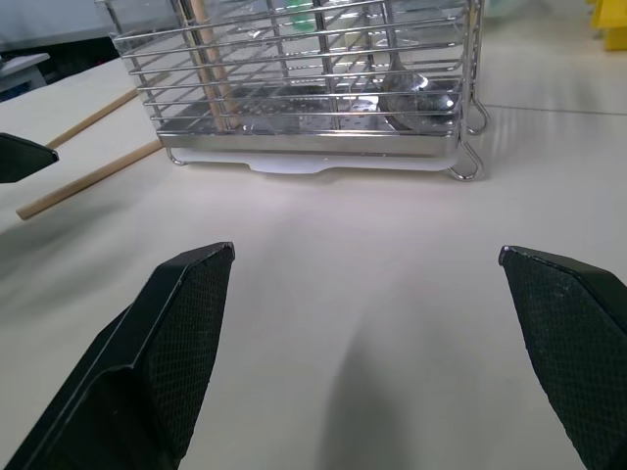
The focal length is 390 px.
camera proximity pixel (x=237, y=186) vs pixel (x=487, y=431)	Pixel (x=487, y=431)
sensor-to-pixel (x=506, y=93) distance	282 mm
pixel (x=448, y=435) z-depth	112 mm
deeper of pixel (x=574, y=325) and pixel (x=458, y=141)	Pixel (x=458, y=141)
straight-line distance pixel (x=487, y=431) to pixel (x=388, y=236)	96 mm
